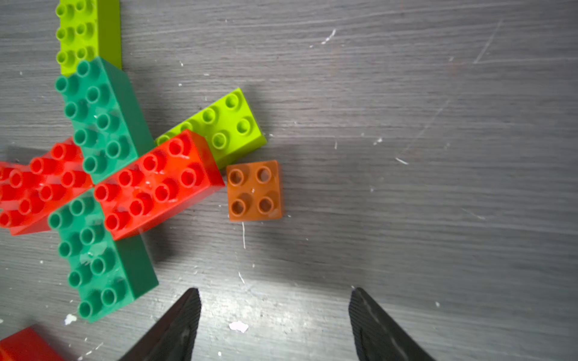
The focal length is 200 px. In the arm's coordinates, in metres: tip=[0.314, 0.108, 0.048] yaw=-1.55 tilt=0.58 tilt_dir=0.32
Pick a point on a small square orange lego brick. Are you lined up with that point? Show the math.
Small square orange lego brick: at (253, 179)
Spot straight below the gripper: (290, 271)
Offset right in the image: about -0.019 m
Offset up in the image: about 0.053 m
Image right, in the arm's axes = (cos(yaw), sin(yaw)) = (cos(-1.55), sin(-1.55)) = (0.021, -1.000)
Image up, in the arm's axes = (-sin(yaw), cos(yaw)) = (1.000, 0.021)
Move = offset right * image right + offset up * image up = -0.019 * (0.021, -1.000) + 0.053 * (1.000, 0.021) = (0.053, 0.020) m
Target = tip + move = (0.314, 0.108) + (0.053, 0.020) = (0.367, 0.128) m
Distance to move = sqrt(0.053^2 + 0.020^2) = 0.057 m
Lined up (within 0.02 m)? 0.057 >= 0.02, so no
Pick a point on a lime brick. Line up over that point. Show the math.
Lime brick: at (89, 30)
Spot straight below the gripper: (290, 271)
Offset right in the image: about -0.137 m
Offset up in the image: about 0.152 m
Image right, in the arm's axes = (cos(yaw), sin(yaw)) = (cos(-1.55), sin(-1.55)) = (0.021, -1.000)
Image up, in the arm's axes = (-sin(yaw), cos(yaw)) = (1.000, 0.021)
Move = offset right * image right + offset up * image up = -0.137 * (0.021, -1.000) + 0.152 * (1.000, 0.021) = (0.149, 0.140) m
Target = tip + move = (0.314, 0.108) + (0.149, 0.140) = (0.463, 0.248) m
Distance to move = sqrt(0.149^2 + 0.140^2) = 0.204 m
Lined up before the move (within 0.02 m)? 0.204 >= 0.02, so no
